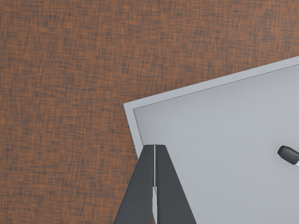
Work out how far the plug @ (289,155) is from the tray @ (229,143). 6.2 centimeters.
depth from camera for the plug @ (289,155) 26.5 centimeters.
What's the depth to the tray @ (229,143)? 27.5 centimeters.
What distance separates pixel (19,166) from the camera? 28.2 centimeters.
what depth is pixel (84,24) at 27.9 centimeters.
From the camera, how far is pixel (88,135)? 28.0 centimeters.
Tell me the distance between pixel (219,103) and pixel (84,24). 17.1 centimeters.
